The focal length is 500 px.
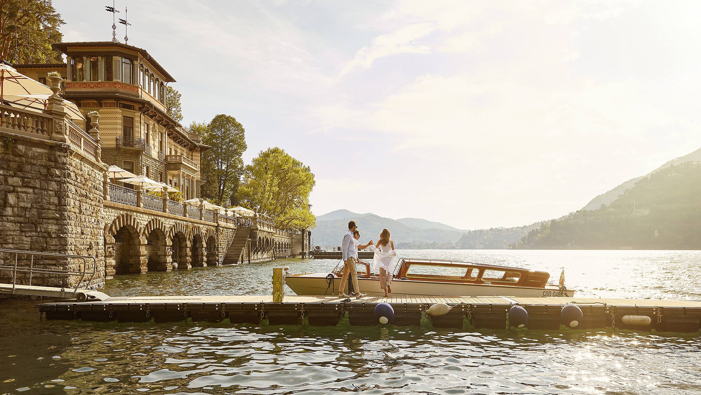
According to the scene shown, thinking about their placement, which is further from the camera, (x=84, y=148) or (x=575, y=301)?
(x=84, y=148)

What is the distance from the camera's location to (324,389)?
8320 mm

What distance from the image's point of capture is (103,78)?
41938mm

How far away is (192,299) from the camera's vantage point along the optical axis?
15000mm

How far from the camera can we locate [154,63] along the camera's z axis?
4600 centimetres

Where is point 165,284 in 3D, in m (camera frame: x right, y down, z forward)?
(-9.65, 4.53, 25.89)

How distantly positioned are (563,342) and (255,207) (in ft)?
196

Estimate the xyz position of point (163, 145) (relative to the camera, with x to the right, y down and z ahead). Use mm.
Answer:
(-18510, -5157, 49156)

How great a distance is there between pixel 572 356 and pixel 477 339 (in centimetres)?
238

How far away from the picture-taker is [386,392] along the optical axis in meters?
8.23

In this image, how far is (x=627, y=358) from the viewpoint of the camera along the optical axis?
35.4 ft

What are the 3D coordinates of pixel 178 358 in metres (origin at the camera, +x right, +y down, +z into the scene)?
(-3.54, 3.31, 10.21)

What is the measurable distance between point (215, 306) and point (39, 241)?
29.5ft

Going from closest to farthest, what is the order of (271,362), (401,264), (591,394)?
(591,394)
(271,362)
(401,264)

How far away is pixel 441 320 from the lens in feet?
45.0

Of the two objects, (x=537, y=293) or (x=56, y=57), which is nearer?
(x=537, y=293)

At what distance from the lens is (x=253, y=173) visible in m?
67.9

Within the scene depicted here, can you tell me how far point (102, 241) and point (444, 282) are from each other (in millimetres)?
16822

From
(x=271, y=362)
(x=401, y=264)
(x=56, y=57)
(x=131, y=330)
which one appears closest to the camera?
(x=271, y=362)

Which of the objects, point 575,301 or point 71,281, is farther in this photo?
point 71,281

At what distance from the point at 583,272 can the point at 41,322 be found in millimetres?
61271

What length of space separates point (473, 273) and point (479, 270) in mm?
890

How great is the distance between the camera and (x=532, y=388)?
856 cm
